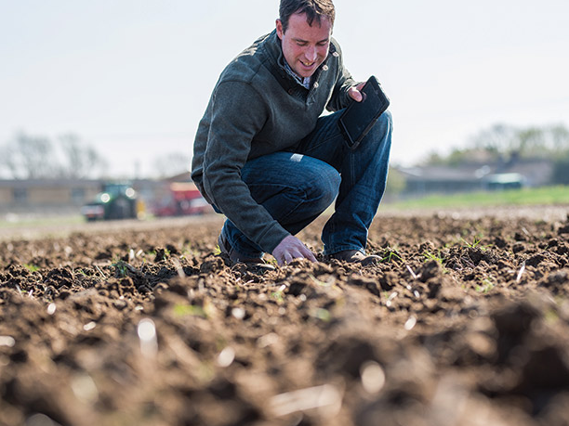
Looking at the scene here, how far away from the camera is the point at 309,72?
132 inches

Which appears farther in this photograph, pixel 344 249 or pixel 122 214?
pixel 122 214

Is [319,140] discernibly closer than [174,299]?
No

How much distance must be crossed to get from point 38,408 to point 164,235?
21.7ft

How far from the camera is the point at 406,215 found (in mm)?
11971

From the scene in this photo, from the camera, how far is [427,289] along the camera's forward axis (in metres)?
2.10

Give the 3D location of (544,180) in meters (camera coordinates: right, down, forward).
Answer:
(26.41, -3.32, 64.87)

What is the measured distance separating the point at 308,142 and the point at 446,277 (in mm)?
1724

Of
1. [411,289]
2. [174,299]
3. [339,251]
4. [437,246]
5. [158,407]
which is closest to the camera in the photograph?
[158,407]

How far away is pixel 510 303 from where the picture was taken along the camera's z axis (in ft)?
5.10

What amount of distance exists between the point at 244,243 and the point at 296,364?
2417mm

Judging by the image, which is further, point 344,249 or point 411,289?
point 344,249

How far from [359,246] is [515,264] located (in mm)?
908

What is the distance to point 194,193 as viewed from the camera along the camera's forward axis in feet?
94.9

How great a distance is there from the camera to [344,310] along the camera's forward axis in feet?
5.07

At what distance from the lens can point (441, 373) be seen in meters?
1.20

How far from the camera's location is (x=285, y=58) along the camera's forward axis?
131 inches

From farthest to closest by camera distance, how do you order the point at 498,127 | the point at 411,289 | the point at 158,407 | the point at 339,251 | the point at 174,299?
the point at 498,127 → the point at 339,251 → the point at 411,289 → the point at 174,299 → the point at 158,407

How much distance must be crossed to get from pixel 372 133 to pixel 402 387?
2777 millimetres

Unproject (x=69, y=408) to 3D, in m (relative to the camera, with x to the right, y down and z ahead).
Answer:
(-0.35, 0.32, 1.00)

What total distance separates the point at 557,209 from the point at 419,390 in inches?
539

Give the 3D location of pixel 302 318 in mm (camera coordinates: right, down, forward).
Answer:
(50, 297, 1747)

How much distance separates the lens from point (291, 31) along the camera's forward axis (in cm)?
319
